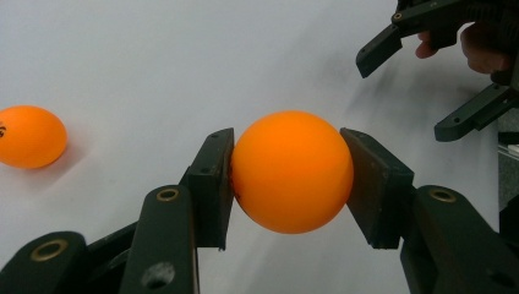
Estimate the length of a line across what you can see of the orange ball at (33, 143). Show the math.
Actual span ≈ 3.7 cm
Endpoints: (33, 107), (33, 167)
Apparent span = 167 - 107 = 60 px
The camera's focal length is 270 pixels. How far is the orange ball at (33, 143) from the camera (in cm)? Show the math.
Distance = focal length * actual span / apparent span = 270 * 3.7 / 60 = 16.6 cm
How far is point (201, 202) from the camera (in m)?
0.07
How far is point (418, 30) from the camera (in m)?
0.20
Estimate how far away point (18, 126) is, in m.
0.15
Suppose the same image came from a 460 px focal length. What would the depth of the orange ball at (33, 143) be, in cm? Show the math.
Distance = focal length * actual span / apparent span = 460 * 3.7 / 60 = 28.4 cm
